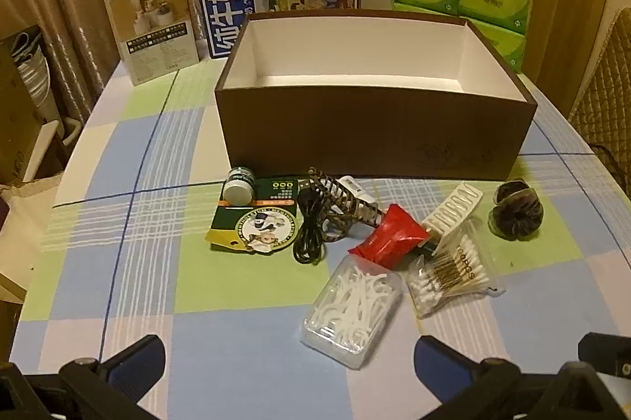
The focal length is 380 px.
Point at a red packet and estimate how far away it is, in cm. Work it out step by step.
Position in the image: (393, 234)
Edges: (372, 262), (412, 218)
Apparent size = √((412 − 372)² + (262 − 218)²) = 59 px
True size ≈ 5.3 cm
Depth = focal length × true size / apparent size = 380 × 5.3 / 59 = 34.1 cm
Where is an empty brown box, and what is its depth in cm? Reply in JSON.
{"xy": [370, 137], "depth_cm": 38.0}
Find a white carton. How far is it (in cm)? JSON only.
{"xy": [153, 25], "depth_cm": 53.5}
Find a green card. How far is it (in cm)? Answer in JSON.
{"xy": [255, 229], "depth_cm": 38.9}
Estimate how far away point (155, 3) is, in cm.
50.7
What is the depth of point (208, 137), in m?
0.493
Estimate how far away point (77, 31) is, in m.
1.238
